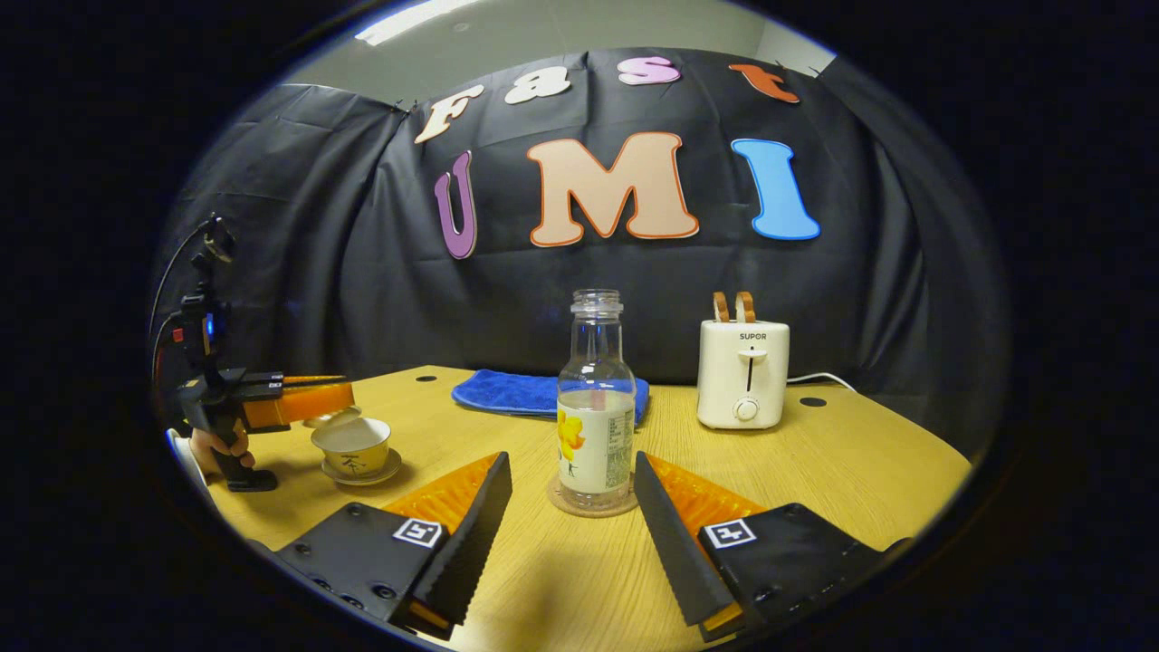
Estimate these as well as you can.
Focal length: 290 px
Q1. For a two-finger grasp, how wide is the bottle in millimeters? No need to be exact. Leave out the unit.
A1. 51

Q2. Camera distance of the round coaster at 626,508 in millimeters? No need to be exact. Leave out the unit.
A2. 195

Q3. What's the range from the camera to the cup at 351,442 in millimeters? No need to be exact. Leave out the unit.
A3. 180

